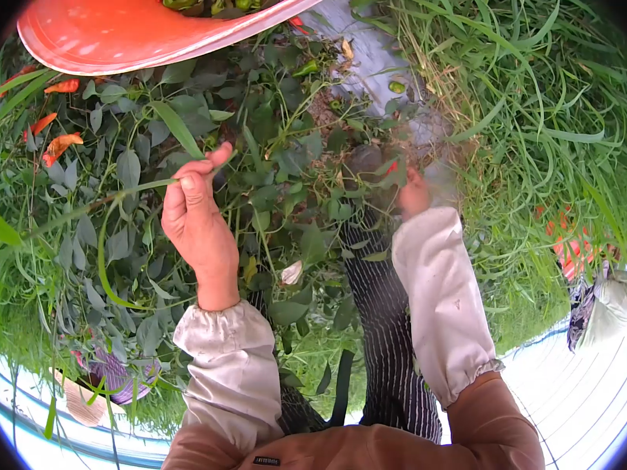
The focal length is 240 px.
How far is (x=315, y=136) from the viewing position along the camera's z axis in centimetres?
32.2

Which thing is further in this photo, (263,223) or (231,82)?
(263,223)

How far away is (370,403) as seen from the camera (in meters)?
0.37

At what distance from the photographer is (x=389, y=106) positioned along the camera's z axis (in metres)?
0.40

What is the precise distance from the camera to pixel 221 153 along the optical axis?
0.22 m

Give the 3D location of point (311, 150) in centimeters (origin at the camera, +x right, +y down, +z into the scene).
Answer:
(-0.2, -11.7, 32.1)

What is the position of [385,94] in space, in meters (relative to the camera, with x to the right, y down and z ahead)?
(0.153, -0.300, 0.433)

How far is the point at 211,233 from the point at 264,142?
195 mm

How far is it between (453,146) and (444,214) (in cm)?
29.7

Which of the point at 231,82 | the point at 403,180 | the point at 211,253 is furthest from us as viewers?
the point at 403,180

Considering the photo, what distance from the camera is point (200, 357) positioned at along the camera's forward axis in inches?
8.75

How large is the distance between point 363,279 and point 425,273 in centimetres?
19.4

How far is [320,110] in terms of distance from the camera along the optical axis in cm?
46.7

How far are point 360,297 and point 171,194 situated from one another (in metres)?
0.41

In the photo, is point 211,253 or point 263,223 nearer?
point 211,253

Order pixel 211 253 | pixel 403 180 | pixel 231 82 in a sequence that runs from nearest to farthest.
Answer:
pixel 211 253
pixel 231 82
pixel 403 180

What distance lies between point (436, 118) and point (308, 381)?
1211mm

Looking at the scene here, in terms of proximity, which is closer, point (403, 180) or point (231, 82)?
point (231, 82)

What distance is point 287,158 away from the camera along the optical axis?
318 mm

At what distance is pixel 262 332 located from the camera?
10.85 inches

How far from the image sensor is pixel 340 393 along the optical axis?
36.7 centimetres

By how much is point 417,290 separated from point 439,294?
0.04m

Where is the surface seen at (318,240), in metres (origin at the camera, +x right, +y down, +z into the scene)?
(0.007, 0.009, 0.367)
